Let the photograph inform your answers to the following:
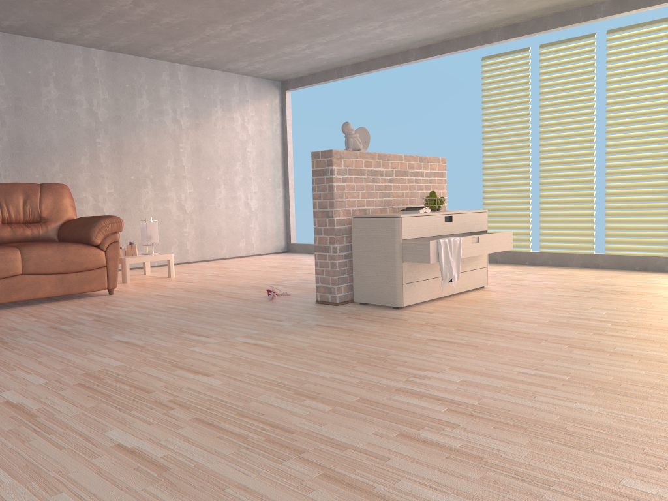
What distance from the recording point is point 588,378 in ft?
7.24

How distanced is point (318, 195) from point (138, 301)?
5.32ft

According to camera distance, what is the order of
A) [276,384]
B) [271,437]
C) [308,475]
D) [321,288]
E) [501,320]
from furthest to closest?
[321,288]
[501,320]
[276,384]
[271,437]
[308,475]

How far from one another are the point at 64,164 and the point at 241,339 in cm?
416

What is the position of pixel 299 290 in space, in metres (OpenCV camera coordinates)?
(-0.28, 0.33, 4.70)

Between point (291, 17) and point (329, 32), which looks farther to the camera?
point (329, 32)

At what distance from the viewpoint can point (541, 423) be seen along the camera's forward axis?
1.78 m

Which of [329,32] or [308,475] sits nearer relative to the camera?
[308,475]

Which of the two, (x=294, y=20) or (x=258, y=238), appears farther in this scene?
(x=258, y=238)

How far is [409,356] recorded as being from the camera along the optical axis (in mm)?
2601

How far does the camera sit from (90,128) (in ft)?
20.8

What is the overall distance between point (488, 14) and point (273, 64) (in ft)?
9.25

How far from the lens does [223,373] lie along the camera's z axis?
7.95 ft

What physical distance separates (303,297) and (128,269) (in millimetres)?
2108

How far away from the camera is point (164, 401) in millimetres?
2091

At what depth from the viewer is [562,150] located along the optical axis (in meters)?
5.70

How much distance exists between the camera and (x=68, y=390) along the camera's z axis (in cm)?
226

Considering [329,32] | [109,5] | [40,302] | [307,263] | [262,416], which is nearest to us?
[262,416]

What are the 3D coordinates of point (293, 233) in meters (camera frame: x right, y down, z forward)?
(-0.59, -0.25, 8.50)

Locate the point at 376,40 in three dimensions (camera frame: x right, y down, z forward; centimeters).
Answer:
(46, -231, 634)

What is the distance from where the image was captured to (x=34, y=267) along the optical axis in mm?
4309

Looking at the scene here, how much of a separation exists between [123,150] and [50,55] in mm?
1202
